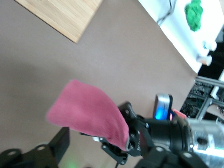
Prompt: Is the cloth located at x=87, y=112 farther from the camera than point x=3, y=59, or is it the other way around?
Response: That would be point x=3, y=59.

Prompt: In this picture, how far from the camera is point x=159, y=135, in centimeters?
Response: About 21.3 centimeters from the camera.

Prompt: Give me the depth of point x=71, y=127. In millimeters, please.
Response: It's roughly 190 millimeters from the lens.

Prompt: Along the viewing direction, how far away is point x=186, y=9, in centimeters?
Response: Close to 88.5 centimeters.

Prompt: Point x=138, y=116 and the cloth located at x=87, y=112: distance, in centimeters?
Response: Close to 9.5 centimeters.

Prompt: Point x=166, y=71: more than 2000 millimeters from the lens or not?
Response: no

